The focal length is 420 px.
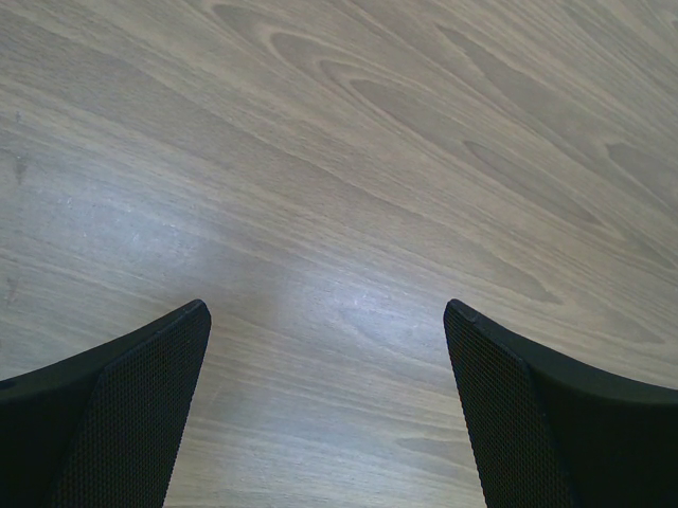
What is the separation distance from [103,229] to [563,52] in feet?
1.242

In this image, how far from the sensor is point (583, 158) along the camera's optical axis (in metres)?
0.352

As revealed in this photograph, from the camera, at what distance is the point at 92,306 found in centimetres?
20.9

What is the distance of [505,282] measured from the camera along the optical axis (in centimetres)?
31.1

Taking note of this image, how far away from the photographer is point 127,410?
0.308 ft

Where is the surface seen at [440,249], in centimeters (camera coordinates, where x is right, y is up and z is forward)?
(6.9, 0.7, 29.0)

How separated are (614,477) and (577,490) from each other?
0.011 metres

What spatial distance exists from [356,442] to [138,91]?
0.241m

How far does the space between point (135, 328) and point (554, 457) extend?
0.669 feet

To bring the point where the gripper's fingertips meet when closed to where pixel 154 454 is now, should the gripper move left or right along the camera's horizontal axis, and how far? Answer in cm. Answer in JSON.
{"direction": "left", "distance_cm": 4.2}

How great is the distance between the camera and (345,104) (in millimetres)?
270

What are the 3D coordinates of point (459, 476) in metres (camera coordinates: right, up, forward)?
(0.081, -0.151, 0.285)

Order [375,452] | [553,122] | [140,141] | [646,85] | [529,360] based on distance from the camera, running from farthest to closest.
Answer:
1. [646,85]
2. [553,122]
3. [375,452]
4. [140,141]
5. [529,360]

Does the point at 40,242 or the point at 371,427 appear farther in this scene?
the point at 371,427

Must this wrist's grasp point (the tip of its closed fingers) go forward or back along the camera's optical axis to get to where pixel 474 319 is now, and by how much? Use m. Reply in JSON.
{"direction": "back", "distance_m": 0.027}

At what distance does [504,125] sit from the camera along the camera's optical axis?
1.052ft

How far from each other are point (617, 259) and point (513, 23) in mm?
219

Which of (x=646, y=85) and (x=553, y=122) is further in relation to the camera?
(x=646, y=85)

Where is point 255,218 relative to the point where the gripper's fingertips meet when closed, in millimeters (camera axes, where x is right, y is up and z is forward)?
(-44, 42, 94)

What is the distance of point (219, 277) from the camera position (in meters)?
0.234

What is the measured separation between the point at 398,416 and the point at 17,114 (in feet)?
0.891

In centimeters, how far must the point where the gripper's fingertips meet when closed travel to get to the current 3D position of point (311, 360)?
11.0

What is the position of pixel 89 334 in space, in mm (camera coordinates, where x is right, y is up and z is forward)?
(-127, -38, 208)

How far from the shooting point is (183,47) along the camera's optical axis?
23.4 centimetres

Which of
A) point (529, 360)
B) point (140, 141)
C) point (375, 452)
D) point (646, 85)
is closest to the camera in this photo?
point (529, 360)

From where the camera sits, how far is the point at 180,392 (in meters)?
0.124

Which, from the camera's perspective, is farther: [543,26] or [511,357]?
[543,26]
